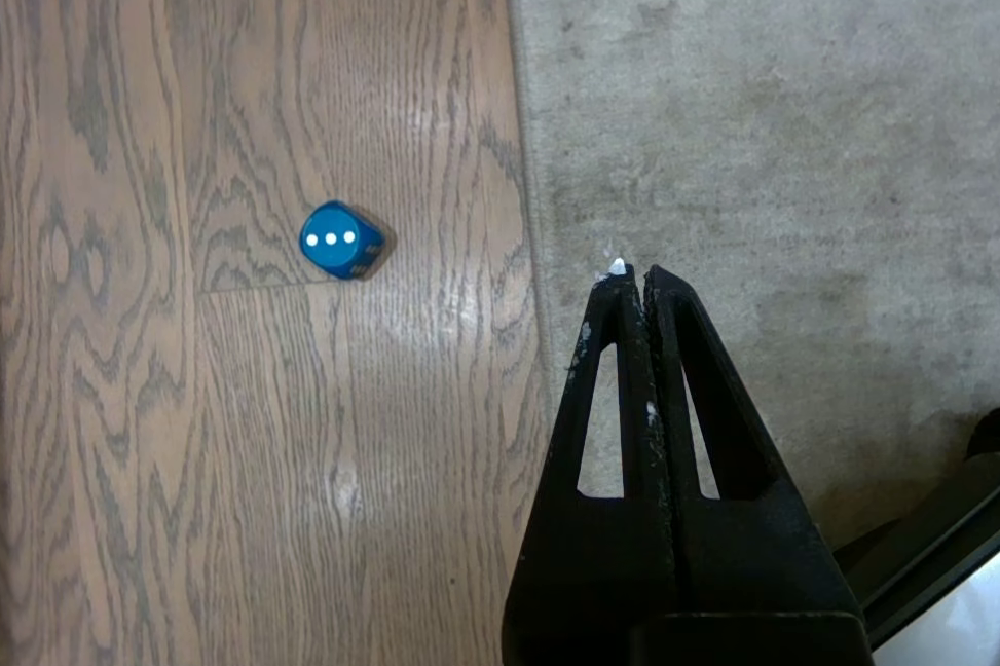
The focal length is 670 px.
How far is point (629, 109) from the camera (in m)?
0.560
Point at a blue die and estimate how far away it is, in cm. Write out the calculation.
Location: (342, 244)
Edges: (321, 267), (359, 215)
Span in the image = sqrt((359 - 321)^2 + (267 - 215)^2) = 64 px
Real span: about 5.0 cm
Distance from the camera = focal length * real span / span in the image = 670 * 5.0 / 64 = 52.3 cm
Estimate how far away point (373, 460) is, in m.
0.571
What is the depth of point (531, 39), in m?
0.561
